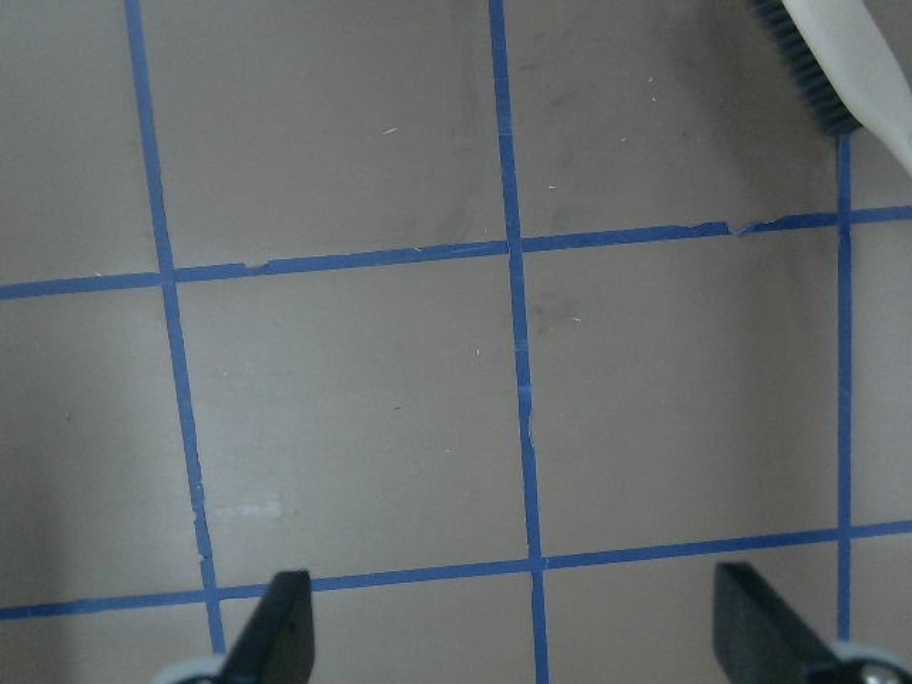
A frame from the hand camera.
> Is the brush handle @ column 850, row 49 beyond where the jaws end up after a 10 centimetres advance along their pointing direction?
yep
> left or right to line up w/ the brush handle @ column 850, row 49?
right
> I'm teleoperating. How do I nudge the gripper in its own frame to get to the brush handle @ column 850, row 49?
22.6 centimetres to the right / 21.3 centimetres up / 27.0 centimetres forward
